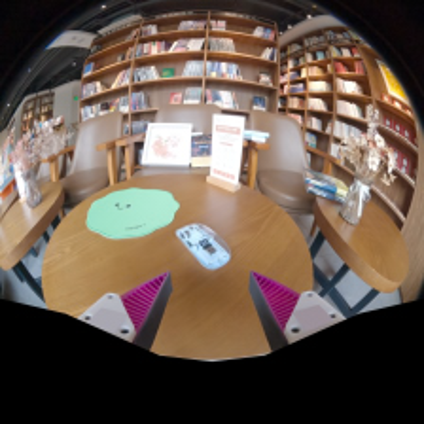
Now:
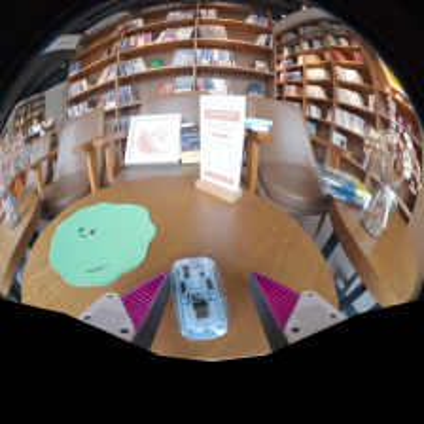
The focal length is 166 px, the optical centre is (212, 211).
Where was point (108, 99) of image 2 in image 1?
[122, 103]
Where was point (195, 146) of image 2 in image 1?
[204, 153]
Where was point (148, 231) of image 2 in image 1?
[174, 206]
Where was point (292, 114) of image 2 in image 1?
[290, 126]
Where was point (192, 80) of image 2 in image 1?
[201, 91]
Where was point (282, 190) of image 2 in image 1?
[276, 191]
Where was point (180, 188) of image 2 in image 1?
[195, 181]
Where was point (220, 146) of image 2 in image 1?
[226, 152]
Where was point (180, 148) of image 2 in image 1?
[190, 154]
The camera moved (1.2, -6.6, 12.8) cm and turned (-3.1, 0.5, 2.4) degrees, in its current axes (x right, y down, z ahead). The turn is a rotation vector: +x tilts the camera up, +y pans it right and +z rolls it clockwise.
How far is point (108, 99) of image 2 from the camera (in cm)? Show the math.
Match in image 1: (122, 103)
Lens distortion: too large to triangulate
Estimated depth ≈ 129.4 cm
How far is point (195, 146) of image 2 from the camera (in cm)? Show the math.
Match in image 1: (204, 153)
Lens distortion: small
Corrected for the turn = (204, 153) rotated by (3.1, -0.5, -2.4) degrees = (200, 143)
Disparity in x = 200 − 195 = 5 px, too small to triangulate
Estimated depth ≈ 80.8 cm
